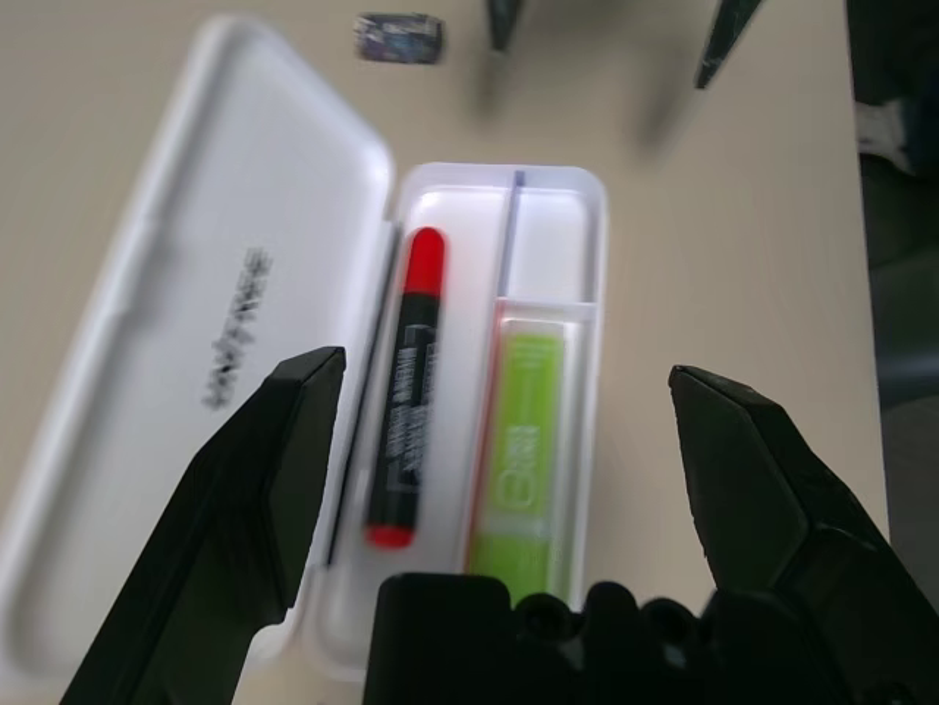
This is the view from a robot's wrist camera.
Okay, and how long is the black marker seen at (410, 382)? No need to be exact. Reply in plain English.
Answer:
Probably 12cm.
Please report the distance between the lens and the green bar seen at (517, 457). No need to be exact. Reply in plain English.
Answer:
It's about 20cm away.
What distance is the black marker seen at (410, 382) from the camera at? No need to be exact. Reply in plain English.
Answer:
About 21cm.
